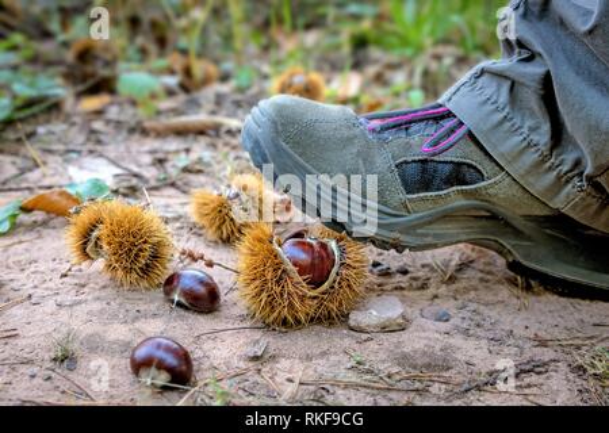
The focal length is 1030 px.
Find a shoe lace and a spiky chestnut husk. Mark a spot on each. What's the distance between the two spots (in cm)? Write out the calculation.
Shoe lace: pixel (421, 115), depth ≈ 60.1 cm
Spiky chestnut husk: pixel (294, 290), depth ≈ 54.0 cm
Difference in the image plane ≈ 12.2 cm
Depth difference = 60.1 - 54.0 = 6.1 cm
Straight-line distance = sqrt(difference in the image plane^2 + depth difference^2) = sqrt(12.2^2 + 6.1^2) = 13.6 cm
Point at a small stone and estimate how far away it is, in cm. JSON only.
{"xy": [379, 315], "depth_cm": 55.7}
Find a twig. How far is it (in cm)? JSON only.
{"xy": [357, 384], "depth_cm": 50.4}
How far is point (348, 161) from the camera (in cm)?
58.3
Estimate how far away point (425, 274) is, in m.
0.629
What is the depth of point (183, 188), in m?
0.730
